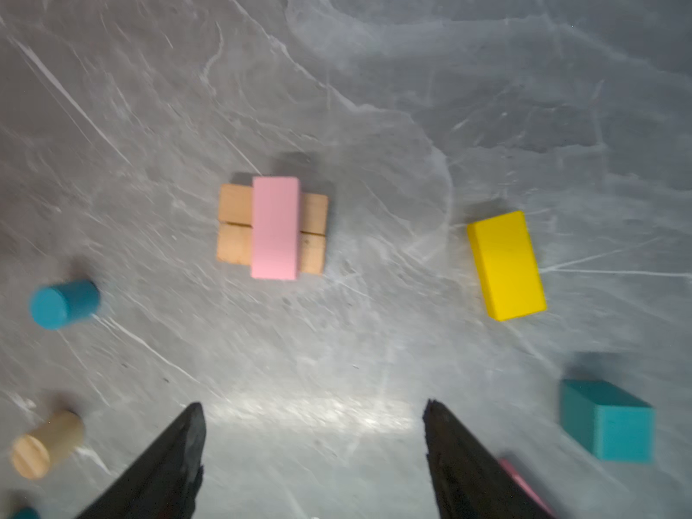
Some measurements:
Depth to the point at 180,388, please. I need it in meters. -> 0.216 m.
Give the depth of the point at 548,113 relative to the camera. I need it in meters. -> 0.203 m.
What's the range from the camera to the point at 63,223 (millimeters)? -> 208 mm.
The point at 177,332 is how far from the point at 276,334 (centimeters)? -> 7.8 cm.
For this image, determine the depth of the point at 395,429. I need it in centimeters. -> 21.7 cm.
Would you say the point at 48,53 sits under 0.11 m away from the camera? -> No.
